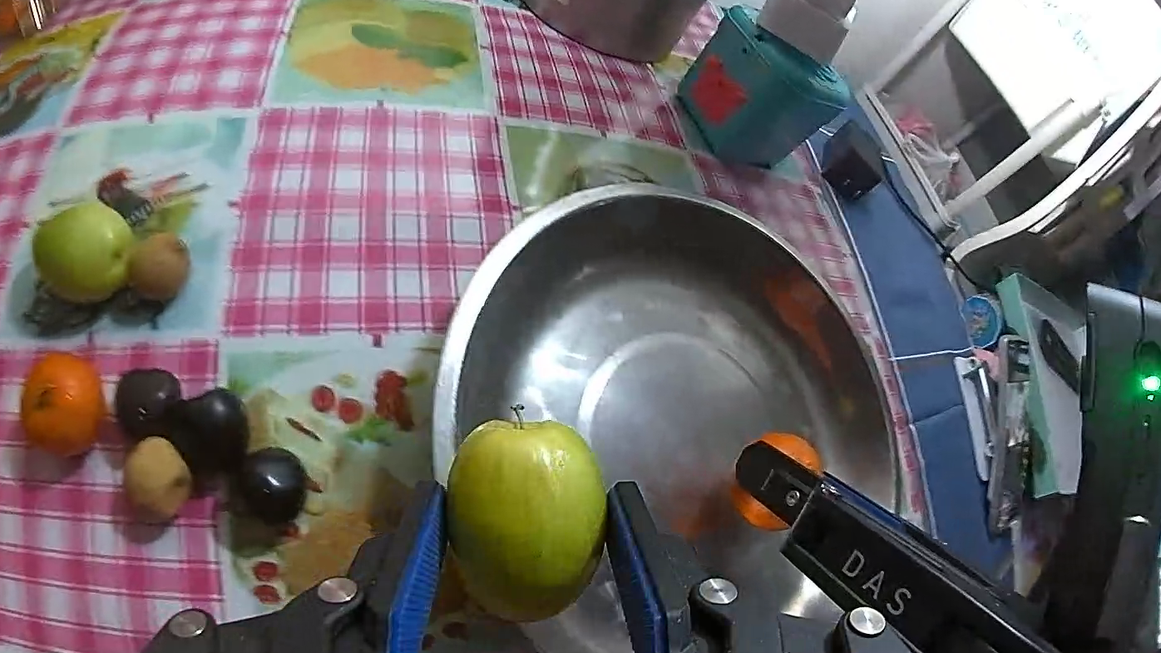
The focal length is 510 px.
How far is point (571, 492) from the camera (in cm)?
10.5
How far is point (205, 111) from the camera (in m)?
0.20
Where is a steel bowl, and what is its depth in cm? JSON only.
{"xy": [827, 306], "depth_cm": 23.6}
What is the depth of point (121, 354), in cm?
15.4
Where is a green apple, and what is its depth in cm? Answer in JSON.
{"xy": [526, 505], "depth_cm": 10.3}
